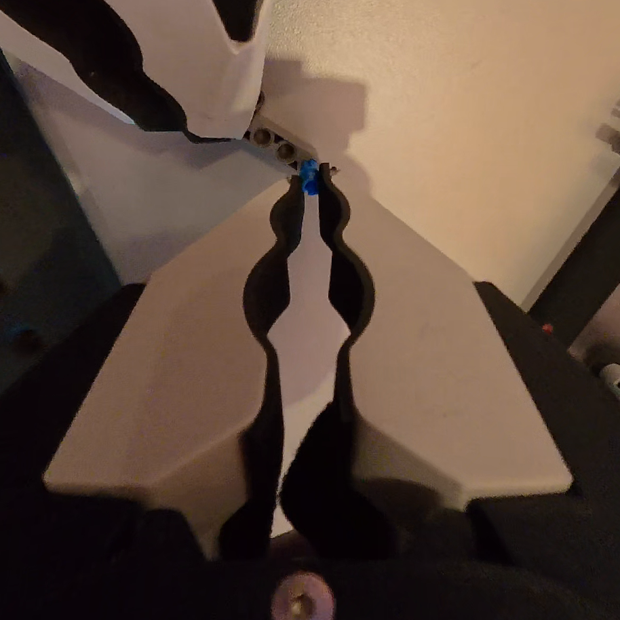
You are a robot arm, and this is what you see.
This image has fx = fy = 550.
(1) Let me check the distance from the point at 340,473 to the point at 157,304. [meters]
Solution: As the crow flies, the point at 340,473 to the point at 157,304 is 0.202 meters.
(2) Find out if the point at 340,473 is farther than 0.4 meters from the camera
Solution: no
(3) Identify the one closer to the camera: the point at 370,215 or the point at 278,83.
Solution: Of the two, the point at 370,215 and the point at 278,83, the one nearest the camera is the point at 370,215.
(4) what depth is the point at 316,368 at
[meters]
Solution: The z-distance from the camera to the point at 316,368 is 0.209 meters.
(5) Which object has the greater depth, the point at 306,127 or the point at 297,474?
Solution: Between the point at 306,127 and the point at 297,474, the more distant from the lens is the point at 297,474.
